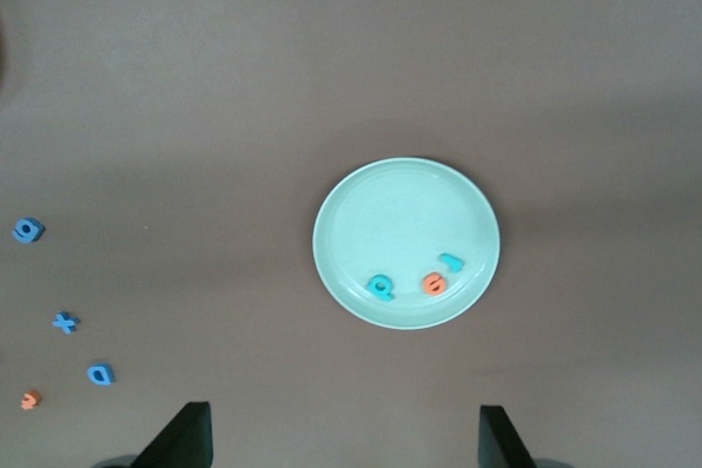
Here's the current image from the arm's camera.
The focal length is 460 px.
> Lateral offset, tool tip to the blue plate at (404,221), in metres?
0.041 m right
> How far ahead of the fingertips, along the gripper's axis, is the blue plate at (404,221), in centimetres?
About 33.9 cm
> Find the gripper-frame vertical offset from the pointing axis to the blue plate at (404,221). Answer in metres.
0.052 m up
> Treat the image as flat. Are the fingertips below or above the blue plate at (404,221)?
Below
